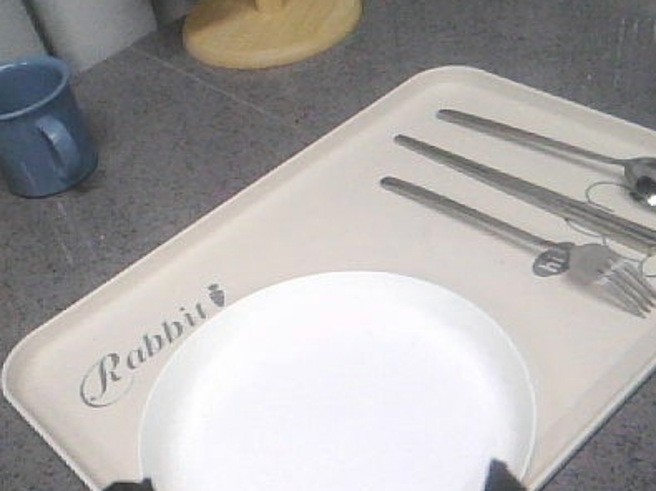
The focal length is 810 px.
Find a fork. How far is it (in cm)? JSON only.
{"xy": [593, 266], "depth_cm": 44.0}
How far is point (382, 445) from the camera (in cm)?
37.9
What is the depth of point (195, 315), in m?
0.460
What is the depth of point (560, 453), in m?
0.358
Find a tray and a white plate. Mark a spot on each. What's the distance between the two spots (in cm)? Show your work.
Tray: pixel (80, 374), depth ~ 44.2 cm
White plate: pixel (324, 428), depth ~ 39.1 cm
Offset across the image ~ 13.4 cm
Depth offset = 44.2 - 39.1 = 5.1 cm
Distance = sqrt(offset across the image**2 + depth offset**2) = sqrt(13.4**2 + 5.1**2) = 14.3 cm
